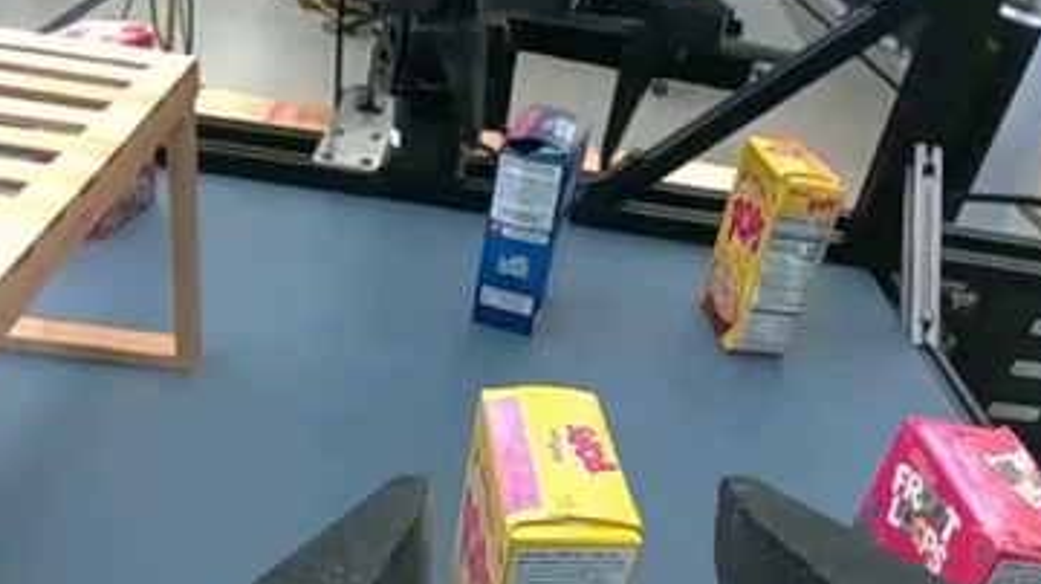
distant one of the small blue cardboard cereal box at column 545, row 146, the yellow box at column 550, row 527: the small blue cardboard cereal box
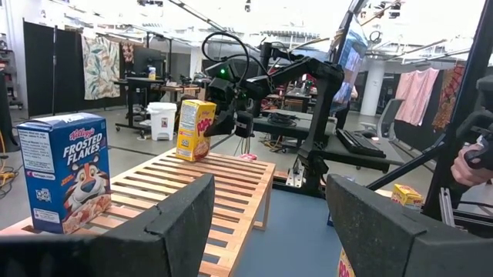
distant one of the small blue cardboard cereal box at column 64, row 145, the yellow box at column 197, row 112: the yellow box
